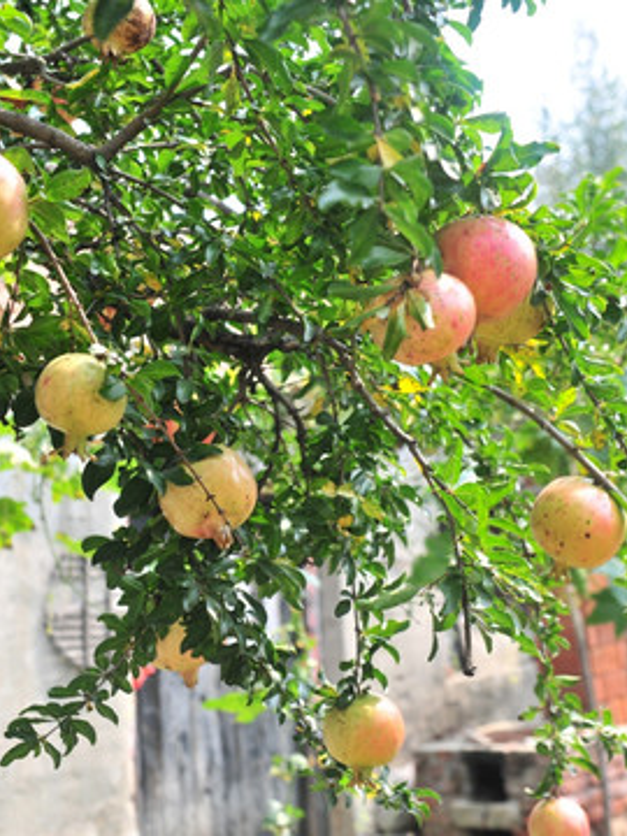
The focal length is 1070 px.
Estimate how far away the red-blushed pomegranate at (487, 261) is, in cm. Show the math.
Endpoints: (485, 215), (485, 320)
Physical size ≈ 9.5 cm
Size in the image = 320 - 215 = 105 px
Depth = focal length · physical size / size in the image = 1070 · 9.5 / 105 = 96.8 cm
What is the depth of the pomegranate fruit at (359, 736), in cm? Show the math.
Endpoints: (322, 732), (406, 732)
Physical size ≈ 11.4 cm
Size in the image = 406 - 322 = 84 px
Depth = focal length · physical size / size in the image = 1070 · 11.4 / 84 = 145.2 cm
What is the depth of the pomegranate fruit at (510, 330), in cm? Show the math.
Endpoints: (474, 347), (545, 312)
Physical size ≈ 8.5 cm
Size in the image = √((545 - 474)² + (347 - 312)²) = 79 px
Depth = focal length · physical size / size in the image = 1070 · 8.5 / 79 = 115.1 cm
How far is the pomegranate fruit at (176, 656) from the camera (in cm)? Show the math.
Endpoints: (159, 639), (204, 664)
Physical size ≈ 7.3 cm
Size in the image = √((204 - 159)² + (664 - 639)²) = 51 px
Depth = focal length · physical size / size in the image = 1070 · 7.3 / 51 = 153.2 cm
